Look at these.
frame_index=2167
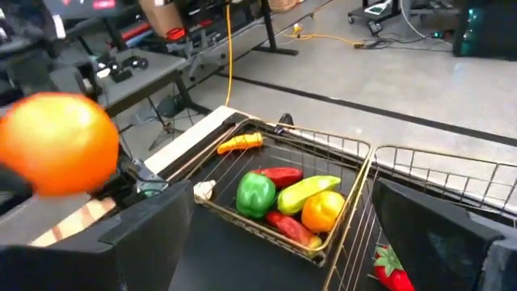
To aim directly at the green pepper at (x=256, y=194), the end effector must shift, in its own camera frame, down.
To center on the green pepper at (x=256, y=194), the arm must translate left.
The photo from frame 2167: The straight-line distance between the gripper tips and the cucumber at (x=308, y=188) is 0.400m.
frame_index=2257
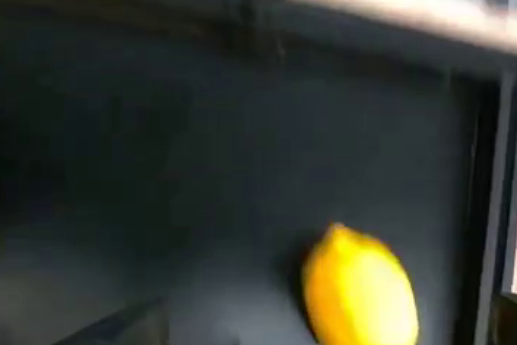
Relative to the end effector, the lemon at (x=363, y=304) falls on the right.
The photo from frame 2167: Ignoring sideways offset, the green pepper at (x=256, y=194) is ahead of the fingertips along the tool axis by 0.337m.
